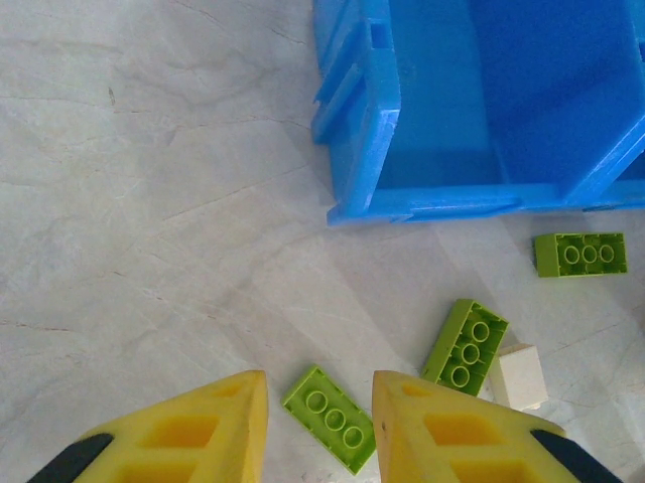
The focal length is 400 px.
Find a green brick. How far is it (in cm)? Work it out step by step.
Pixel: (314, 401)
Opposite edges: (297, 382), (370, 455)
Apparent size = √((370 - 297)² + (455 - 382)²) = 103 px
Actual size ≈ 6.5 cm
Depth = focal length × actual size / apparent size = 400 × 6.5 / 103 = 25.2 cm
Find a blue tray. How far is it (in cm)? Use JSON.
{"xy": [465, 108], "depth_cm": 29.8}
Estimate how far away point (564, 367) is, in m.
0.295
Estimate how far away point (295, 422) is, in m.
0.243
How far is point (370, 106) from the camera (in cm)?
16.4
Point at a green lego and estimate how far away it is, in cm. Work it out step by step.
Pixel: (562, 254)
Opposite edges: (536, 255), (626, 253)
Apparent size = √((626 - 536)² + (255 - 253)²) = 90 px
Actual size ≈ 6.7 cm
Depth = focal length × actual size / apparent size = 400 × 6.7 / 90 = 29.8 cm
